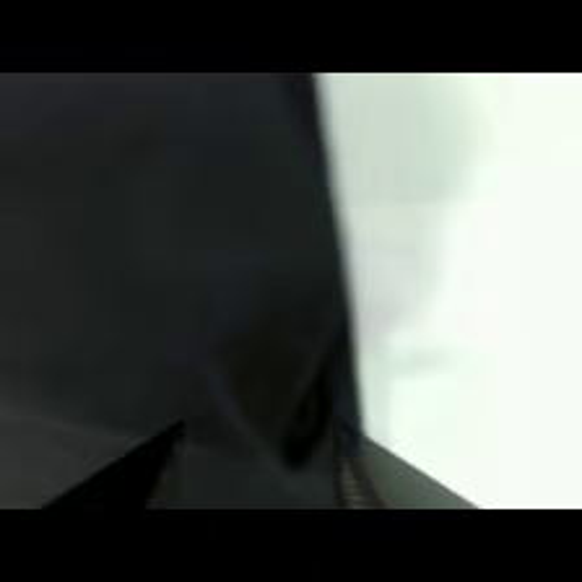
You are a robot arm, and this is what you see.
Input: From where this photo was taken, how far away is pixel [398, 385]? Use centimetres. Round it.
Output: It's about 19 centimetres away.
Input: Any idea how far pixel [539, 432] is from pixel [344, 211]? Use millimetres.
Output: About 90 millimetres, straight-line.
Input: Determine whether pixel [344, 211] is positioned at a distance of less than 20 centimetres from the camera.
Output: Yep
